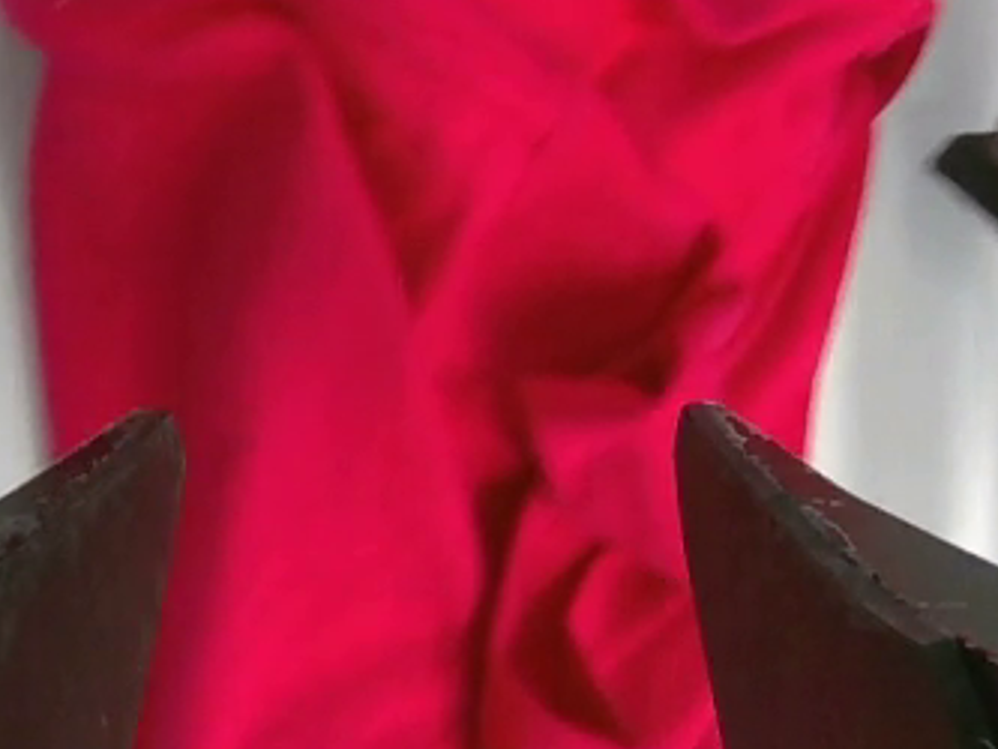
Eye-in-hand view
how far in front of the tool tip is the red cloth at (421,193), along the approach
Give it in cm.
5.4 cm
